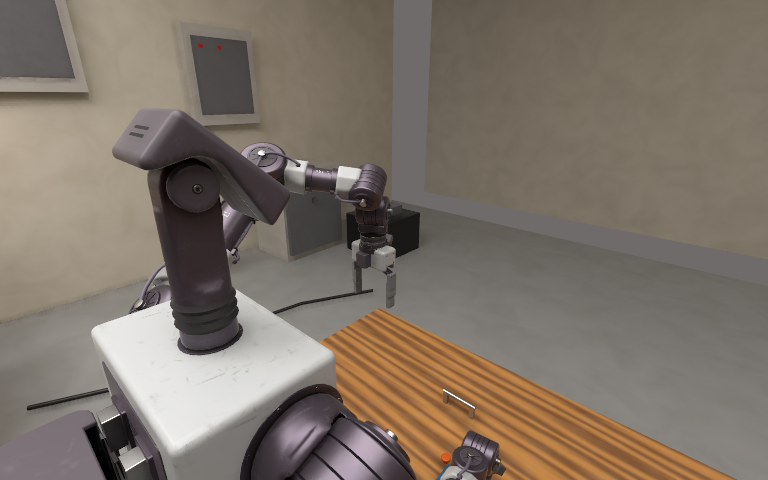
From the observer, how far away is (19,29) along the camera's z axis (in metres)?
2.66

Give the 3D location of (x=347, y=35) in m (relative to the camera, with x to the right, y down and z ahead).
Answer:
(-0.473, -2.648, 4.890)

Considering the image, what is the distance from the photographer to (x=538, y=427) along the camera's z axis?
120.8 centimetres

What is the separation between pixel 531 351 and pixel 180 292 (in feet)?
9.15

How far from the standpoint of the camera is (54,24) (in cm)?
278.5

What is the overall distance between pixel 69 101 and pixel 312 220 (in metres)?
2.29

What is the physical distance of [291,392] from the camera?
0.37 meters

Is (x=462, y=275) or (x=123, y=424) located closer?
(x=123, y=424)

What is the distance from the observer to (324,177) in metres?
0.80

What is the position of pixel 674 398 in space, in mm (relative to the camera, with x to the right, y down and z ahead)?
(1785, 974, 2320)

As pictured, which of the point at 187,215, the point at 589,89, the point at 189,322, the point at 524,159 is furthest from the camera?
the point at 524,159

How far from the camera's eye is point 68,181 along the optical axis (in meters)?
3.15

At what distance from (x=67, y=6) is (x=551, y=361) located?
14.668 ft

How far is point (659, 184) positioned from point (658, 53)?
1.56 m

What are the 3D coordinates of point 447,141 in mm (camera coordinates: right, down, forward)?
(1130, -1752, 6717)

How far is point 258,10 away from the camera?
3972 millimetres

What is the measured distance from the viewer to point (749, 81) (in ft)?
13.29

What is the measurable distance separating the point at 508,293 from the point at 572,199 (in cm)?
280.0

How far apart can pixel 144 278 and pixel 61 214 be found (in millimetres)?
906

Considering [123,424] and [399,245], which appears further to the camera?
[399,245]

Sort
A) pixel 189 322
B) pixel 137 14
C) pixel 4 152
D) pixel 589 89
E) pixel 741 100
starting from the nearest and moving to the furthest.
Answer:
pixel 189 322
pixel 4 152
pixel 137 14
pixel 741 100
pixel 589 89

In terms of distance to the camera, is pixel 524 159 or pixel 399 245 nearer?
pixel 399 245

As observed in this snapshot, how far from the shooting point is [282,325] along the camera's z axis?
0.46 meters
